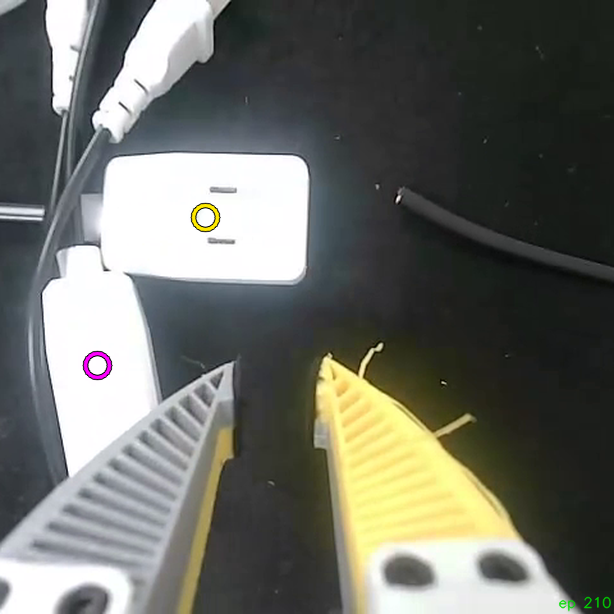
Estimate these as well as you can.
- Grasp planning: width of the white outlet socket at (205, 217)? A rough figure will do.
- Approx. 3 cm
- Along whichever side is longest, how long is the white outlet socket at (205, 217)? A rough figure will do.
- Approx. 5 cm
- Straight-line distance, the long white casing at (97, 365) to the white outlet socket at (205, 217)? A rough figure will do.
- Approx. 4 cm
